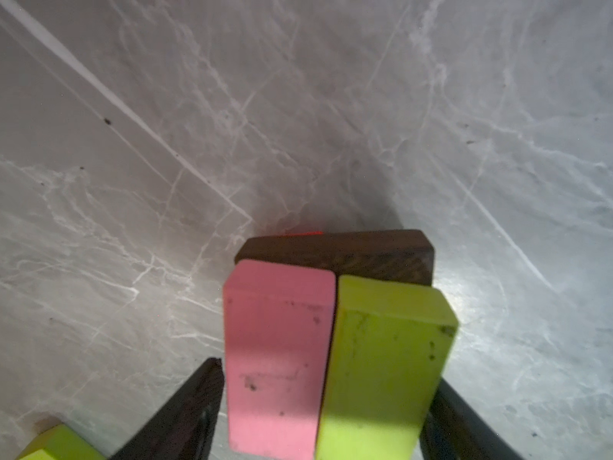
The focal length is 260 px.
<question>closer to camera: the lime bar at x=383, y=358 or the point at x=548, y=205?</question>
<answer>The lime bar at x=383, y=358</answer>
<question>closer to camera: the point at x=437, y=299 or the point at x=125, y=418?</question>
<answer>The point at x=437, y=299</answer>
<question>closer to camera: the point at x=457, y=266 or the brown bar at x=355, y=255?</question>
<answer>The brown bar at x=355, y=255</answer>
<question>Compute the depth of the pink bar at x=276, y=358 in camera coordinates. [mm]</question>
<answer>Around 71 millimetres</answer>
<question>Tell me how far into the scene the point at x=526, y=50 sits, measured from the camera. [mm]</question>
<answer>Around 76 millimetres</answer>
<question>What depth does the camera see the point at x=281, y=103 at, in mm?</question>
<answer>Around 90 millimetres</answer>
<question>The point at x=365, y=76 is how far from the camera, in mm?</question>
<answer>Around 84 millimetres</answer>
